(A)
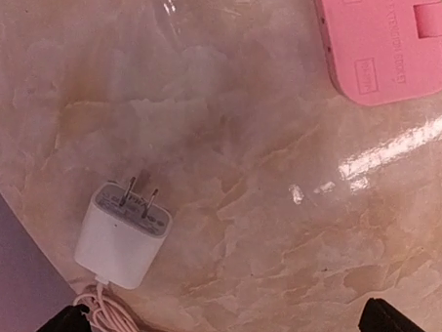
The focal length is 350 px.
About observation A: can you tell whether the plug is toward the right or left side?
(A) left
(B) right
A
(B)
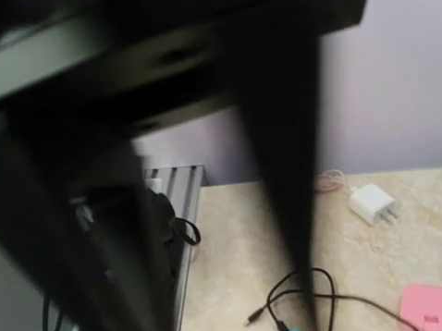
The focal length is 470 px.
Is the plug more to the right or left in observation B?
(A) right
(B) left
A
